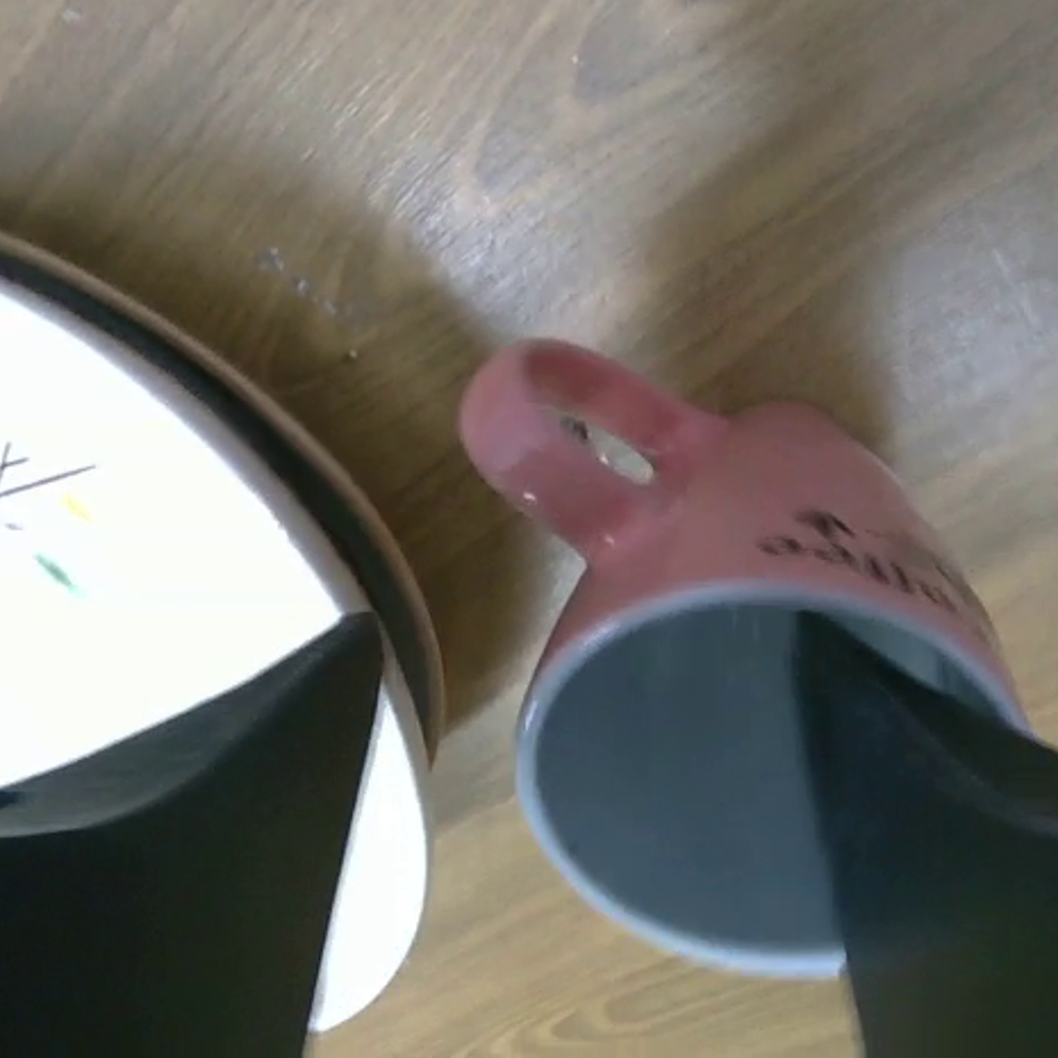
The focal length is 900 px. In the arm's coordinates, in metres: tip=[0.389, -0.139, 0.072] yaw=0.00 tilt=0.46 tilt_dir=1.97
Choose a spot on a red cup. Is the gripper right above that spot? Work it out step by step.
Red cup: at (663, 772)
Where the gripper would land: (584, 634)
Offset right in the picture ≈ 0.015 m
Offset up in the picture ≈ -0.018 m
Picture right, in the arm's axes = (cos(yaw), sin(yaw)) = (cos(0.00), sin(0.00)) = (1.000, 0.000)
Picture up, in the arm's axes = (-sin(yaw), cos(yaw)) = (0.000, 1.000)
Move = offset right × picture right + offset up × picture up = 0.015 × (1.000, 0.000) + (-0.018) × (0.000, 1.000) = (0.015, -0.018) m
Target = tip + move = (0.389, -0.139) + (0.015, -0.018) = (0.404, -0.157) m
Length of the move = √(0.015² + (-0.018)²) = 0.023 m
Lined up (within 0.02 m)? 0.023 ≥ 0.02, so no
